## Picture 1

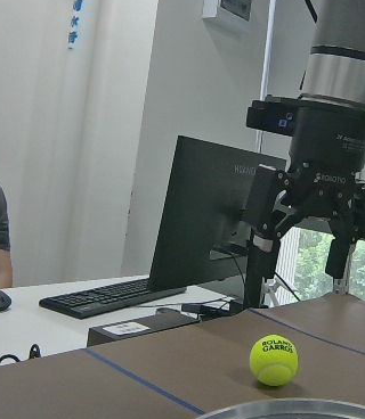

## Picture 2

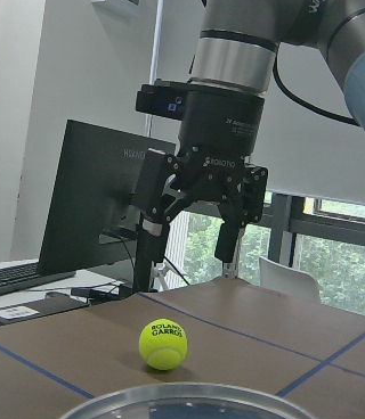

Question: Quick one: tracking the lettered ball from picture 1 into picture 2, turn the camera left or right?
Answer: Left

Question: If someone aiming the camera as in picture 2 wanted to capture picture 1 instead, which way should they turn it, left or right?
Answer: Left

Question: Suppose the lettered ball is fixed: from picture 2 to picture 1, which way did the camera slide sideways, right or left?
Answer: Left

